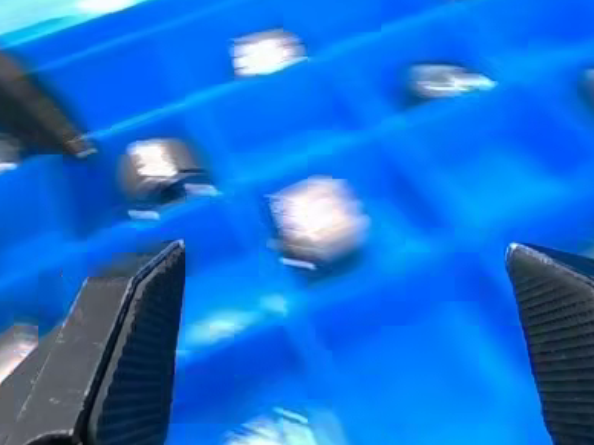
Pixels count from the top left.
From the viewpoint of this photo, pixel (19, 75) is 0.17 metres away.
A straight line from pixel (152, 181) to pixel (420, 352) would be 0.10 metres long.
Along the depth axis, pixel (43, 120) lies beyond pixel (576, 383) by 0.09 metres.
